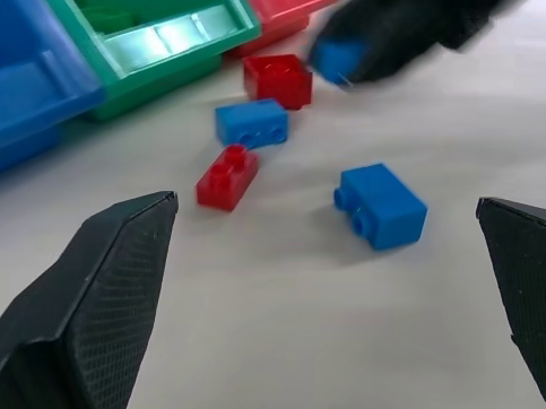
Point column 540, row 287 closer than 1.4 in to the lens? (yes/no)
no
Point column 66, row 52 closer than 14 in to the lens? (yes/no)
yes
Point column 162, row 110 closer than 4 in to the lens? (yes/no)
no
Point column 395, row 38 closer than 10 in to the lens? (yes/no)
yes
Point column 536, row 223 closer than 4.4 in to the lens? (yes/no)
yes
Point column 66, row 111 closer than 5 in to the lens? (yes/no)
no
